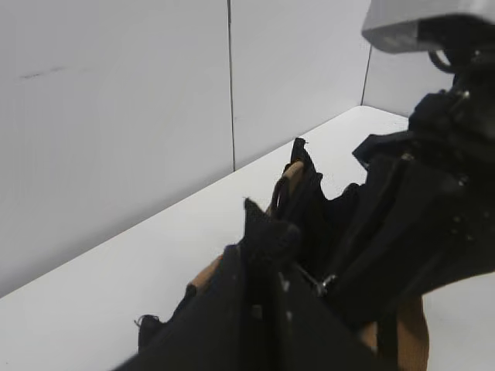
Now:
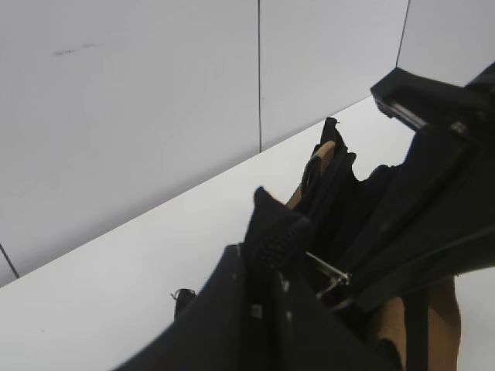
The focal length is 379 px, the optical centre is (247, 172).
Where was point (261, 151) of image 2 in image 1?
[235, 169]
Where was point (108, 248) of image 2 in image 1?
[79, 273]
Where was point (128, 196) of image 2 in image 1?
[99, 219]
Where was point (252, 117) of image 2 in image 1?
[225, 136]
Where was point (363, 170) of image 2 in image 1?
[335, 186]
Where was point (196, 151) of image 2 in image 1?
[170, 171]
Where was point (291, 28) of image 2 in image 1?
[262, 50]
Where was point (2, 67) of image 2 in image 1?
out of view
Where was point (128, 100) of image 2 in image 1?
[98, 122]
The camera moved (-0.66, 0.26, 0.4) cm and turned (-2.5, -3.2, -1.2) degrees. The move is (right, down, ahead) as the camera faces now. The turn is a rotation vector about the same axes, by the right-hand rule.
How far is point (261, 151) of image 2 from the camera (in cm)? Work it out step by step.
Same point in image 1: (235, 169)
Lens distortion: small
With the camera's turn undone = (235, 169) rotated by (2.5, 3.2, 1.2) degrees = (256, 152)
Parallax in x = 256 - 261 = -5 px, too small to triangulate
Depth ~ 59.8 cm
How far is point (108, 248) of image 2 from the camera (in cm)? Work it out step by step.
Same point in image 1: (79, 273)
Lens distortion: small
With the camera's turn undone = (79, 273) rotated by (2.5, 3.2, 1.2) degrees = (103, 250)
Parallax in x = 103 - 108 = -5 px, too small to triangulate
Depth ~ 41.9 cm
